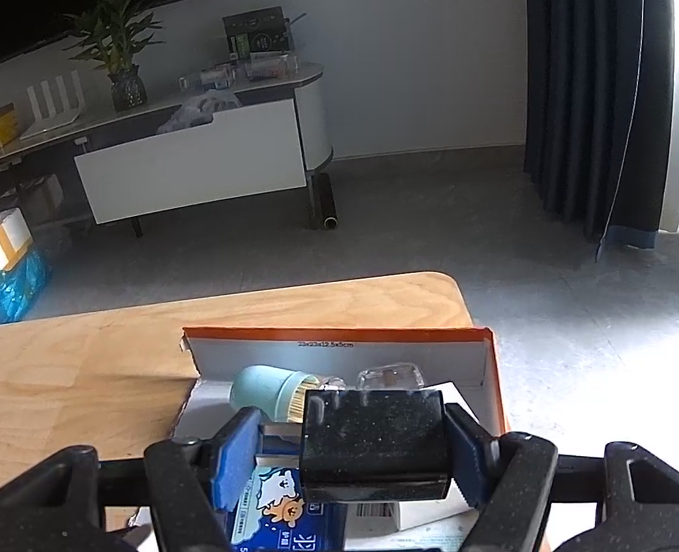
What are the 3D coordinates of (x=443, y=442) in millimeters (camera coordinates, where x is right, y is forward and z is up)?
(25, 112, -40)

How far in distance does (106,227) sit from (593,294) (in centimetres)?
155.4

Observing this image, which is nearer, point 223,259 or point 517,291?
point 517,291

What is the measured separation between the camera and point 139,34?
132.7 centimetres

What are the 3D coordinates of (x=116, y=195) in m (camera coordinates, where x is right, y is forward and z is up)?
(-0.629, 1.254, 0.232)

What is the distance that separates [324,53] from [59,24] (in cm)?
87.8

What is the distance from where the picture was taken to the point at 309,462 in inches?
4.29

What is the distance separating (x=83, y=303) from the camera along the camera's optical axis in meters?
1.218

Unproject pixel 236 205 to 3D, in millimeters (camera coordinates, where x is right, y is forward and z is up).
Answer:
(-345, 1584, 235)

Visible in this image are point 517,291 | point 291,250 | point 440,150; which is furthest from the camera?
point 440,150

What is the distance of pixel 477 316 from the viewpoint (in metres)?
0.996

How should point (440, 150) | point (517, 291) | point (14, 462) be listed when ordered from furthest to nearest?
point (440, 150) → point (517, 291) → point (14, 462)

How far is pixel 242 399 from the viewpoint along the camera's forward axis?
29.8 cm

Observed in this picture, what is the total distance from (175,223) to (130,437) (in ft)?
4.301

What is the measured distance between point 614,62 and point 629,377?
73.2 cm

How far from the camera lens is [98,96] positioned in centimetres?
139.4

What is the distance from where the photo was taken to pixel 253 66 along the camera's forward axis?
1.226 metres

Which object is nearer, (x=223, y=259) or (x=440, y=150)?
(x=223, y=259)

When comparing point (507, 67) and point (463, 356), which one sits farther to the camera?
point (507, 67)

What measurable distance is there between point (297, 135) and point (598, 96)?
0.772 metres

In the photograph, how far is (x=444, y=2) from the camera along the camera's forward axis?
1.342 meters

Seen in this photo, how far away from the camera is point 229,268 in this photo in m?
1.272

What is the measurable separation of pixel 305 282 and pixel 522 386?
576 mm
